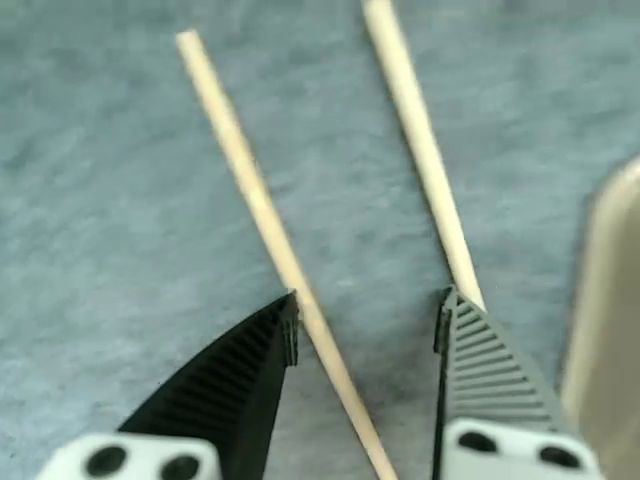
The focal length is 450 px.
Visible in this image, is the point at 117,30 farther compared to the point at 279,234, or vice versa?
the point at 279,234

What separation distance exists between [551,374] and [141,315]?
0.122 meters

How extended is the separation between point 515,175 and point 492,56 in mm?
28

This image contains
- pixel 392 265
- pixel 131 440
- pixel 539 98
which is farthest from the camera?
pixel 392 265

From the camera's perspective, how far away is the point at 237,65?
0.096 metres

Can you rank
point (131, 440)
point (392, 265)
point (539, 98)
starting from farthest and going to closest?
1. point (392, 265)
2. point (539, 98)
3. point (131, 440)

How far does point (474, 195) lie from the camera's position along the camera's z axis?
108mm

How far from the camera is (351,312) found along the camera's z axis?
0.414ft

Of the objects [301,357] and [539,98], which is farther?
[301,357]

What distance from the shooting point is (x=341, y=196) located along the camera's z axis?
0.358ft

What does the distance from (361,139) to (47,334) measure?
107 millimetres

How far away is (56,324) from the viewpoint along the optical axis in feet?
0.430

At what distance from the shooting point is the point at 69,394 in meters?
0.145

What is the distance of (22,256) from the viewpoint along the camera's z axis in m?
0.120

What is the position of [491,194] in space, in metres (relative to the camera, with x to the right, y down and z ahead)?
(0.041, -0.011, 0.108)

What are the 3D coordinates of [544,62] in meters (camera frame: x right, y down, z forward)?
(0.047, -0.037, 0.094)

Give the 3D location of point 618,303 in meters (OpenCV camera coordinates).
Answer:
(0.078, 0.017, 0.119)

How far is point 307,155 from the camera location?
105mm

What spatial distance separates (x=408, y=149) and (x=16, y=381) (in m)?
0.139

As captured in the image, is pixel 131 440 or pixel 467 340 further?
pixel 467 340

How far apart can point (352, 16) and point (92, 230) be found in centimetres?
8.1

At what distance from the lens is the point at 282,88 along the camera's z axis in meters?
0.098
